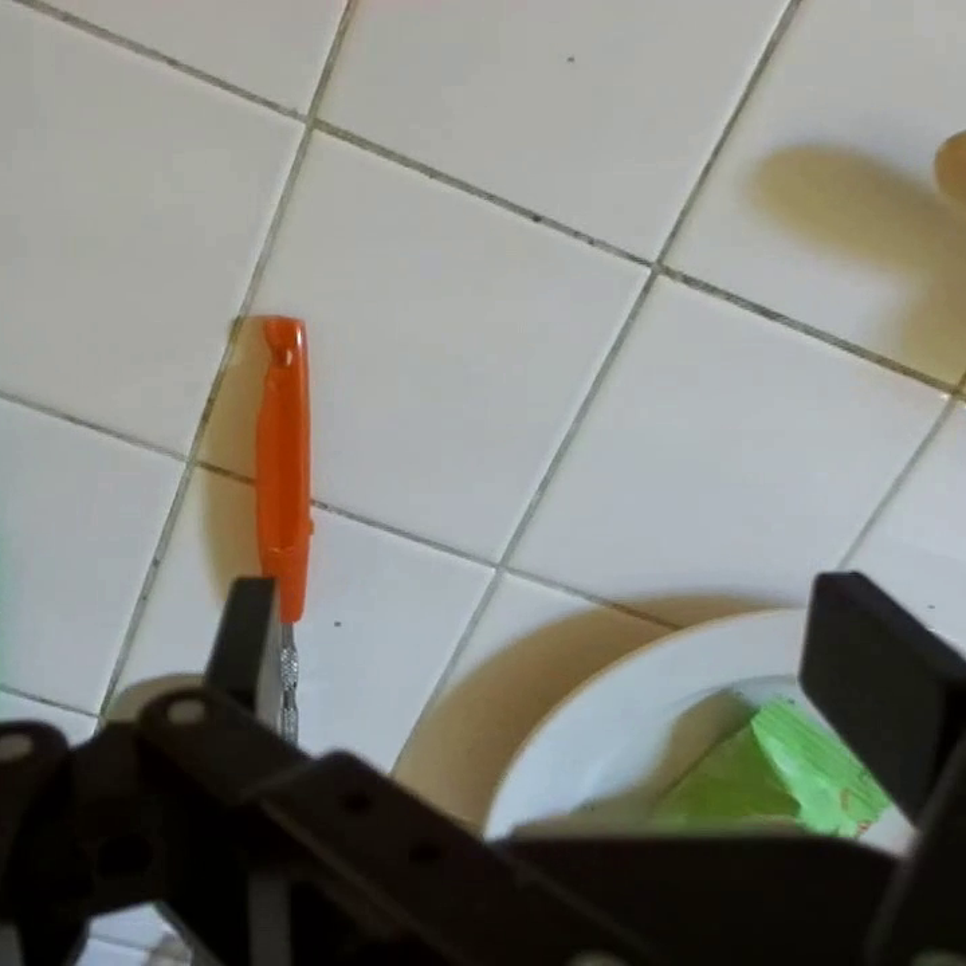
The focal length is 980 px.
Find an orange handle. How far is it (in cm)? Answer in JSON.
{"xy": [281, 434], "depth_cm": 30.7}
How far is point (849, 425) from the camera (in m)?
0.321
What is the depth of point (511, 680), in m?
0.364
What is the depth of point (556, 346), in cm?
31.0
